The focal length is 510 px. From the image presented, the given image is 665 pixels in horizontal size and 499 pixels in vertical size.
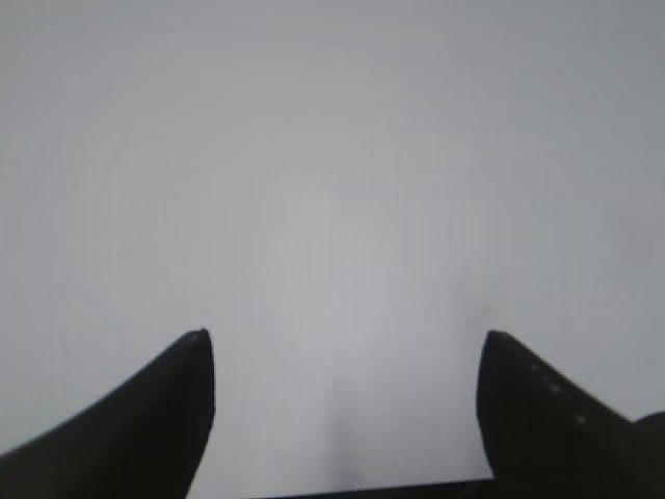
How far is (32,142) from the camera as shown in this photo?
0.348m

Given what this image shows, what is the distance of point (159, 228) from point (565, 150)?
0.259 metres

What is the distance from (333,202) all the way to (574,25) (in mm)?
205

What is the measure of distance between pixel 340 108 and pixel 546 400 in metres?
0.280

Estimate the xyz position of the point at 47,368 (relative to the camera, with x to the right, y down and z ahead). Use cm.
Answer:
(-16.6, 7.9, 30.1)

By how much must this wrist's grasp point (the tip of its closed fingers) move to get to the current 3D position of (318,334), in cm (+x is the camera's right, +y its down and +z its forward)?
(-1.1, 2.7, 17.6)

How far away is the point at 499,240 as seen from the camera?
30.5 centimetres

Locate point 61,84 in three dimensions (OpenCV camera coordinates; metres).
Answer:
(-0.189, -0.103, 0.360)

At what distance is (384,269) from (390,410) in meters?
0.079

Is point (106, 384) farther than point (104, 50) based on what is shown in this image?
No

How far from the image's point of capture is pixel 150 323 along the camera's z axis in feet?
1.000

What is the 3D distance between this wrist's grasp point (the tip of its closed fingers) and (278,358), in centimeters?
18.1

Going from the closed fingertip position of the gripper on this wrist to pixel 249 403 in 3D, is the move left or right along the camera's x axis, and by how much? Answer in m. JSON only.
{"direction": "left", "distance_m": 0.048}

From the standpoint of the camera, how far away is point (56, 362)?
30.2 centimetres

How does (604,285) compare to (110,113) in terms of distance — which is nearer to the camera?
(604,285)

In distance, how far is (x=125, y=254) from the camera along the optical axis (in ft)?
1.047

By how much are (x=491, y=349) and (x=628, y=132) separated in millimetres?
276

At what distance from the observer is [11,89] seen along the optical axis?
0.362 m

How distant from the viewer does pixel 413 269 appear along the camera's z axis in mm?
304

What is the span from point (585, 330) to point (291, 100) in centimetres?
22.9

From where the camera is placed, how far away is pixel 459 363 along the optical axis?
285 millimetres

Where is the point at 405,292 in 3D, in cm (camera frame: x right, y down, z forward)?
(4.3, 3.5, 30.0)

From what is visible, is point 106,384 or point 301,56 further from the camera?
point 301,56

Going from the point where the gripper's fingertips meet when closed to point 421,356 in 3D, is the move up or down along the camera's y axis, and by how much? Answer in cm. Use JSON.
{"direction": "down", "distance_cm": 3.8}

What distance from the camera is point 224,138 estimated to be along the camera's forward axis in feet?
1.115
